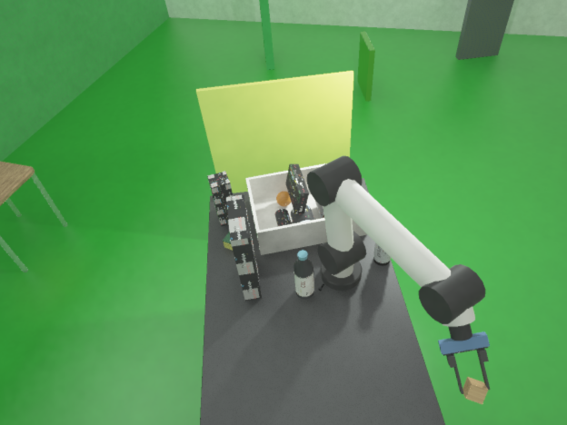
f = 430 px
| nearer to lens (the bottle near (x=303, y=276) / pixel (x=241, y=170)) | The bottle near (x=303, y=276) |
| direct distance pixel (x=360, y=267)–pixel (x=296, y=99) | 0.86 meters |
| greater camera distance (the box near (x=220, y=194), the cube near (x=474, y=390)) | The box |
